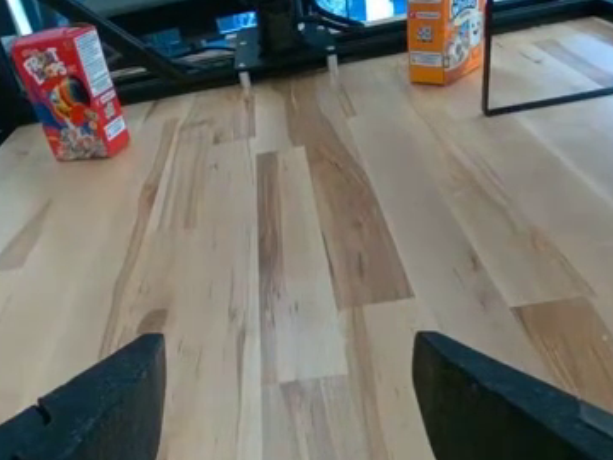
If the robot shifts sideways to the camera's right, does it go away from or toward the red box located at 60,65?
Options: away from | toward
away from
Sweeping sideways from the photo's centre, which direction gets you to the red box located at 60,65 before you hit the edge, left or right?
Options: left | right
left
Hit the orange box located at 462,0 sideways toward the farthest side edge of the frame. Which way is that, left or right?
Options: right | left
left
